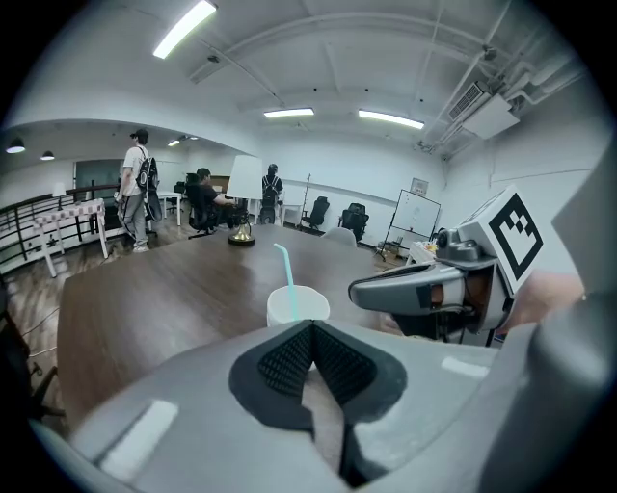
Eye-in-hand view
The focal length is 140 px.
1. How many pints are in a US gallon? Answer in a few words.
Eight pints
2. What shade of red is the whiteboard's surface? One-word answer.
White
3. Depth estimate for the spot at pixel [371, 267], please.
I'd estimate 66 centimeters.
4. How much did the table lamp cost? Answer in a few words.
Can't tell from the photo.
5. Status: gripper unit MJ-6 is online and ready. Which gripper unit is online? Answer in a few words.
Unit MJ-6
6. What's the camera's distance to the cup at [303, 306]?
Depth: 22 centimeters.
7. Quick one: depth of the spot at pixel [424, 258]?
It's about 148 centimeters away.
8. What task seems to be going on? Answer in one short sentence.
Grippers seem to be handling a cup with a straw at a table.
